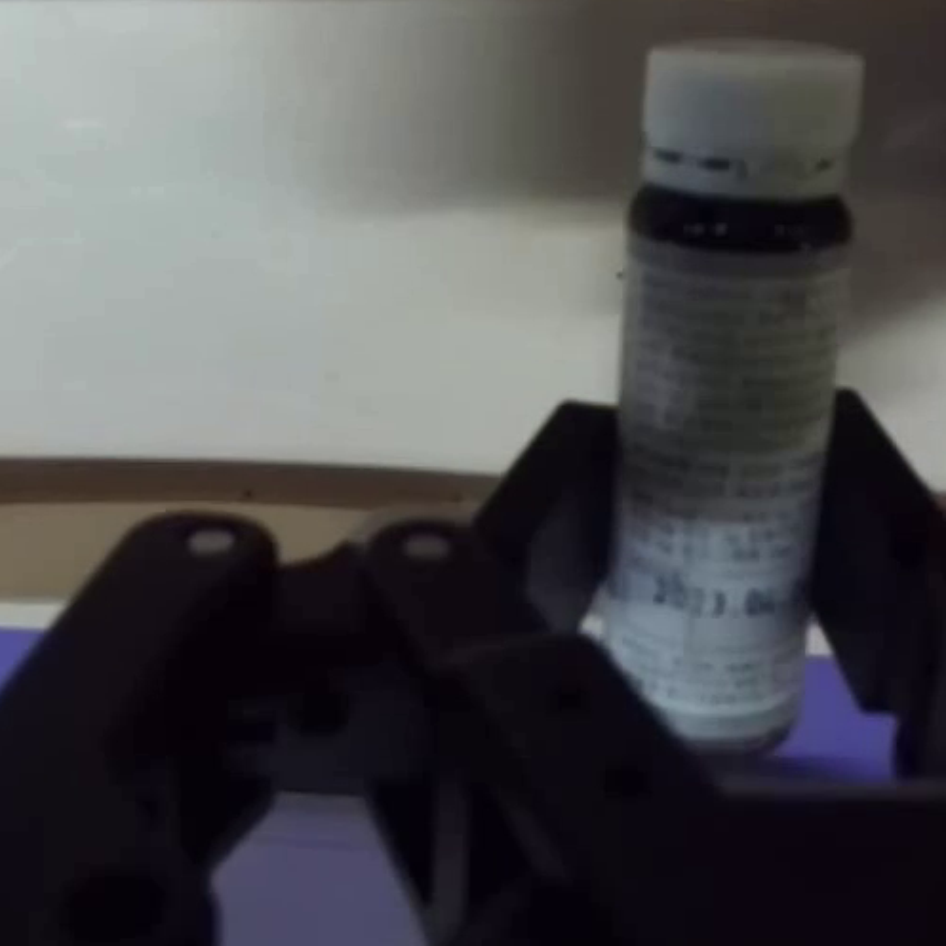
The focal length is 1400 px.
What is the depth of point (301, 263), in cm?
19.8
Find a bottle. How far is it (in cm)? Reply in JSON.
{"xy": [735, 335], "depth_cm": 14.2}
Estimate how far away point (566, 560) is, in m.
0.12
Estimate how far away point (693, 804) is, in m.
0.09
